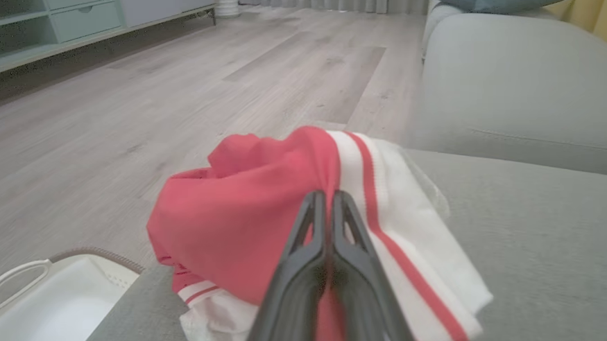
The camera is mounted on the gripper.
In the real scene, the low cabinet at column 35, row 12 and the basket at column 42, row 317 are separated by 172.1 cm, point to point.
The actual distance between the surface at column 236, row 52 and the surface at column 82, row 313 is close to 191.5 cm.
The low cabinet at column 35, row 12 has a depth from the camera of 166.2 cm.
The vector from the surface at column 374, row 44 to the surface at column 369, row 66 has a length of 55.1 cm.
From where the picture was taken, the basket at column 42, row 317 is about 56.3 cm away.
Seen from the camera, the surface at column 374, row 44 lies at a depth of 239.8 cm.
